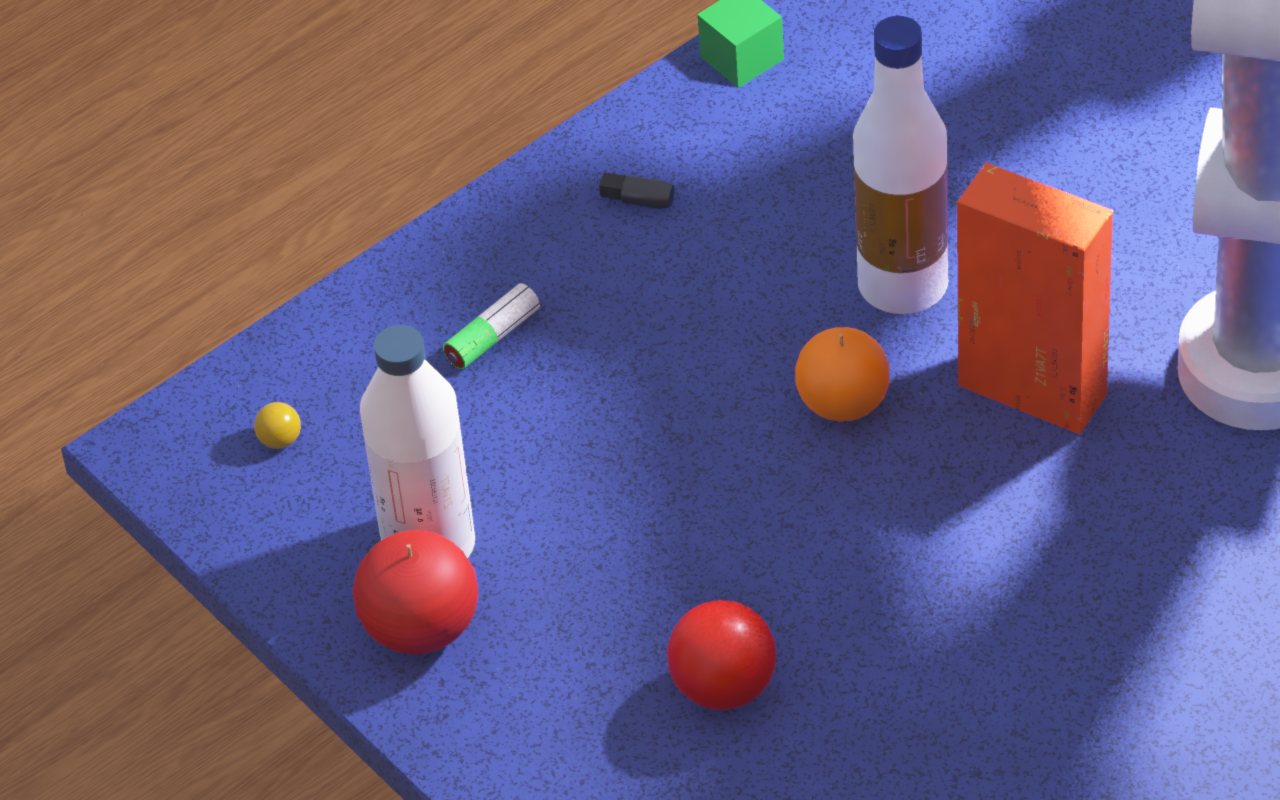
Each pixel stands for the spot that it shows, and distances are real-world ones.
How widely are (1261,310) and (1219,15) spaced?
319 mm

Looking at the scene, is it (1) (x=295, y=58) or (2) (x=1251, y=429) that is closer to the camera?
(2) (x=1251, y=429)

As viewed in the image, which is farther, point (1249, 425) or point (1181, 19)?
point (1181, 19)

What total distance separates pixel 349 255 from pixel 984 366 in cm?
136.1

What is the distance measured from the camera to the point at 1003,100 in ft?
10.10

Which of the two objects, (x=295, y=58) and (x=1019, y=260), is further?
(x=295, y=58)

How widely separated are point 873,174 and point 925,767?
395 millimetres

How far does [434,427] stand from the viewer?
8.978 feet

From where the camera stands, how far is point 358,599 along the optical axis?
276.6cm

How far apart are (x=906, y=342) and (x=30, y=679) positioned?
117.8 cm

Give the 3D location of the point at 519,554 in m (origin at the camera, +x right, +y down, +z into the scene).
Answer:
(-0.076, 0.098, 2.844)

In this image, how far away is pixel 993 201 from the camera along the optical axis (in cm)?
277.7

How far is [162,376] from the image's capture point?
13.334 ft

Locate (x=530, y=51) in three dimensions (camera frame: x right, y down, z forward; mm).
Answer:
(-105, -335, 4307)

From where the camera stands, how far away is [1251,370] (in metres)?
2.86

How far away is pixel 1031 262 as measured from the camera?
2782 millimetres

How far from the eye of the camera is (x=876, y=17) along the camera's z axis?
10.293 ft
